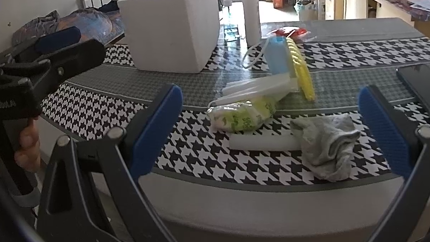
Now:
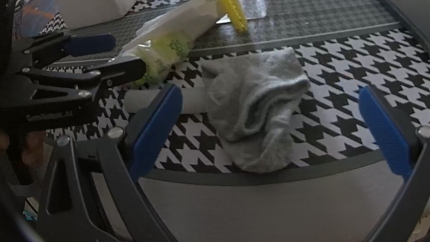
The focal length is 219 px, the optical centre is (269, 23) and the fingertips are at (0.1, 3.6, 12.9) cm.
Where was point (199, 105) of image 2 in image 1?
[292, 145]
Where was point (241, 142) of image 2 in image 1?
[323, 164]
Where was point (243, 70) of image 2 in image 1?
[320, 125]
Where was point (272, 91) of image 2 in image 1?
[340, 137]
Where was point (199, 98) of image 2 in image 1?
[291, 141]
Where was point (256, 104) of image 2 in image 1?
[332, 143]
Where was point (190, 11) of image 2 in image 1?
[284, 85]
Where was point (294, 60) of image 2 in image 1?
[349, 120]
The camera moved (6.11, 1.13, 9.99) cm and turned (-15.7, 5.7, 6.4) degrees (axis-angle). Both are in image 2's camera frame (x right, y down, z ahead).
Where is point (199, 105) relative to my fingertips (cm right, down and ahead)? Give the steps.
In image 1: (292, 145)
Lens distortion: too large to triangulate
Depth by eye: about 14.3 cm
Right of the camera: about -5.0 cm
Down from the camera: about 5.8 cm
From the fingertips = (right, down, depth) - fingertips = (-5.0, 5.8, 14.3) - (0.1, 3.6, 12.9) = (-5.1, 2.2, 1.4) cm
If I closed now, would that point be between the fingertips? no
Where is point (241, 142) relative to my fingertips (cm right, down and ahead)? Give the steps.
In image 1: (323, 164)
Lens distortion: too large to triangulate
Depth by eye: about 11.3 cm
Right of the camera: about -1.6 cm
Down from the camera: about 6.9 cm
From the fingertips = (right, down, depth) - fingertips = (-1.6, 6.9, 11.3) - (0.1, 3.6, 12.9) = (-1.7, 3.3, -1.6) cm
If I closed now, would that point be between the fingertips? no
